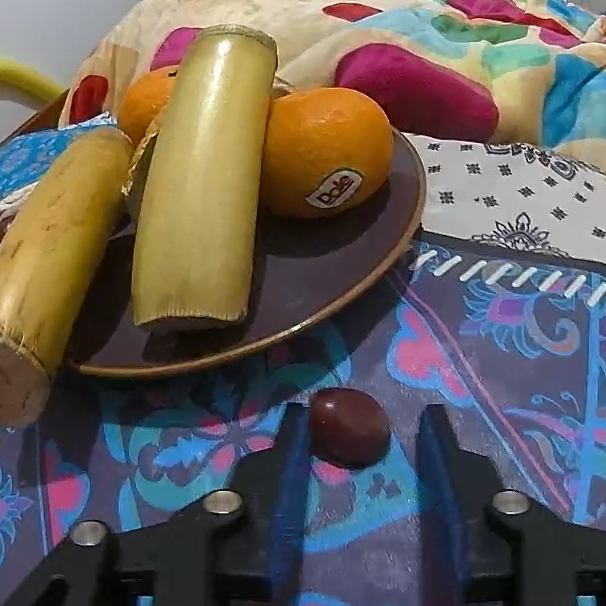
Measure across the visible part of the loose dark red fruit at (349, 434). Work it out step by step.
True size ≈ 2.4 cm
Opposite edges: (349, 387), (349, 470)
Apparent size = 470 - 387 = 83 px
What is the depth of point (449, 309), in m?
0.152
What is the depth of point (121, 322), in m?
0.147
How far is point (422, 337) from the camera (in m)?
0.146
